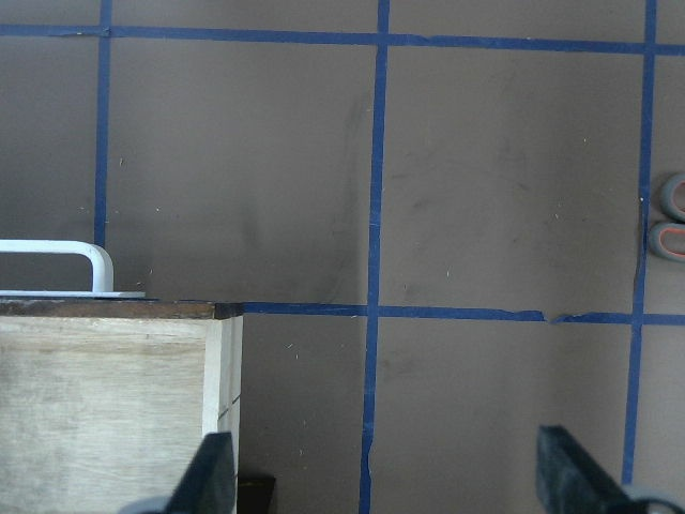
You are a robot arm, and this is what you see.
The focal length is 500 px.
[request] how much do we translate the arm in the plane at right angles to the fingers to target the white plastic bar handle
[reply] Slide 15.9 cm left and 3.6 cm up.
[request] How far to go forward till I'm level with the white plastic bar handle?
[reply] 14.2 cm from the fingertips.
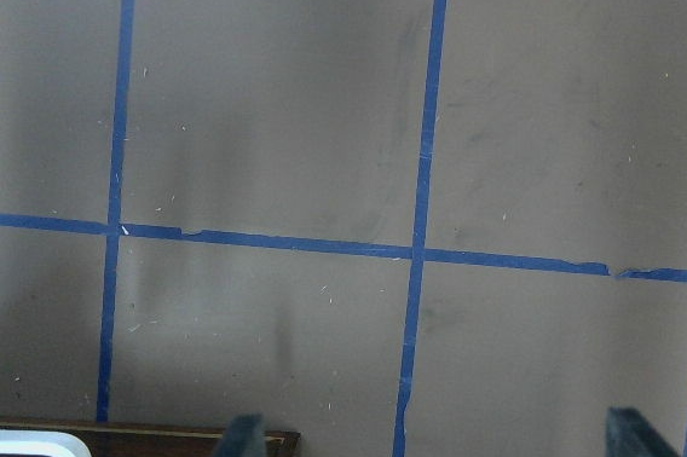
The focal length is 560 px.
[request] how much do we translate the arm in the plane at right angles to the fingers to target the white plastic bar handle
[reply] Slide 20.4 cm left and 9.5 cm down.
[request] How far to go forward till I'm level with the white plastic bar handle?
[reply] 15.9 cm from the fingertips.
